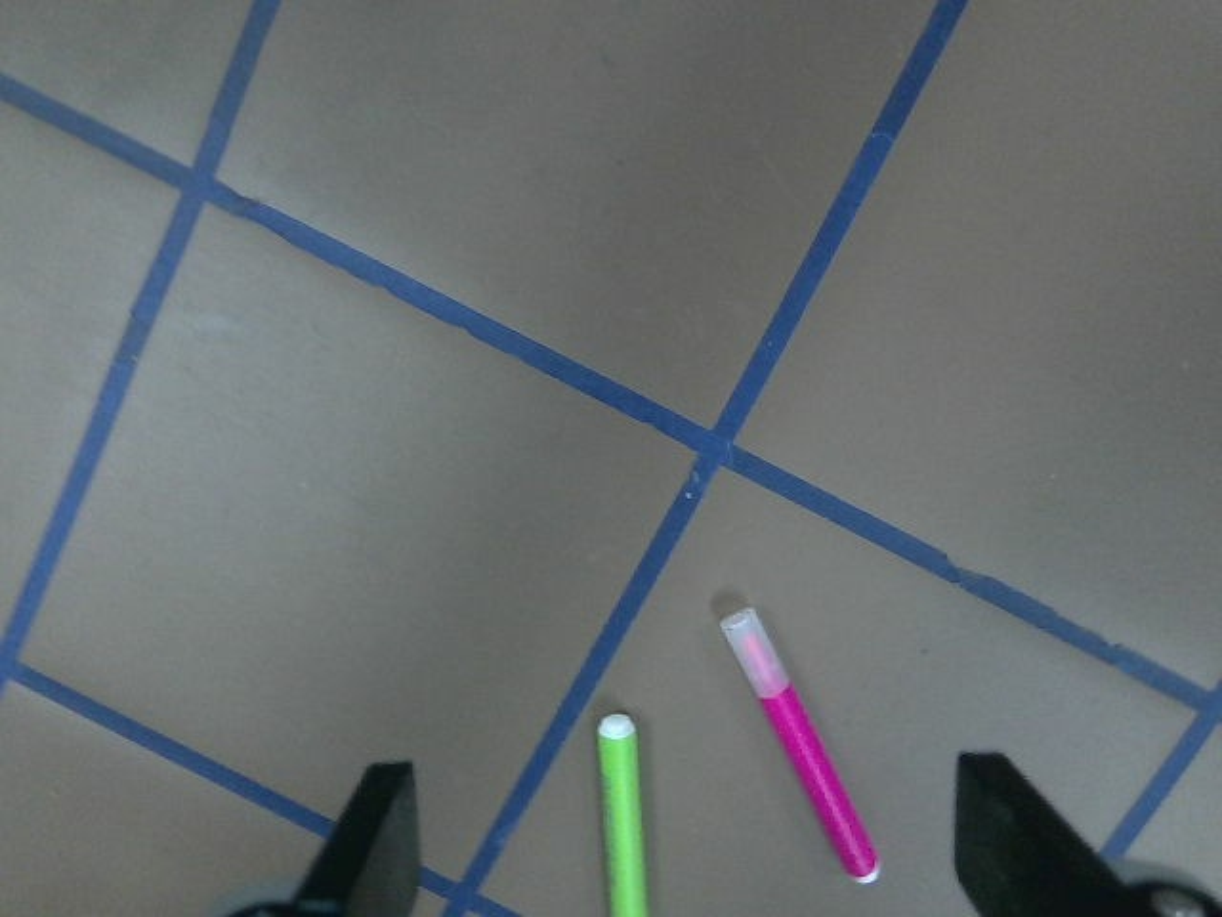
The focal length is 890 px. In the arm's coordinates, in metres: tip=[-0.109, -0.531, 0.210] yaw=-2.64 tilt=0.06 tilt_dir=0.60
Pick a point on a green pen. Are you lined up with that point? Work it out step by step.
Green pen: pixel (617, 730)
Where the gripper would land: (674, 536)
Error right in the image: about -0.025 m
Error up in the image: about -0.082 m
Image right, in the arm's axes = (cos(yaw), sin(yaw)) = (cos(-2.64), sin(-2.64)) = (-0.877, -0.481)
Image up, in the arm's axes = (-sin(yaw), cos(yaw)) = (0.481, -0.877)
Move = error right * image right + error up * image up = -0.025 * (-0.877, -0.481) + (-0.082) * (0.481, -0.877) = (-0.018, 0.084) m
Goal = tip + move = (-0.109, -0.531) + (-0.018, 0.084) = (-0.127, -0.447) m
Length of the move = sqrt((-0.018)^2 + 0.084^2) = 0.086 m
Lined up (within 0.02 m)? 0.086 >= 0.02, so no
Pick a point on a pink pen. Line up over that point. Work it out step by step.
Pink pen: pixel (745, 631)
Where the gripper would land: (674, 536)
Error right in the image: about 0.029 m
Error up in the image: about -0.039 m
Image right, in the arm's axes = (cos(yaw), sin(yaw)) = (cos(-2.64), sin(-2.64)) = (-0.877, -0.481)
Image up, in the arm's axes = (-sin(yaw), cos(yaw)) = (0.481, -0.877)
Move = error right * image right + error up * image up = 0.029 * (-0.877, -0.481) + (-0.039) * (0.481, -0.877) = (-0.044, 0.020) m
Goal = tip + move = (-0.109, -0.531) + (-0.044, 0.020) = (-0.153, -0.511) m
Length of the move = sqrt((-0.044)^2 + 0.020^2) = 0.048 m
Lined up to begin with (within 0.02 m)? 0.048 >= 0.02, so no
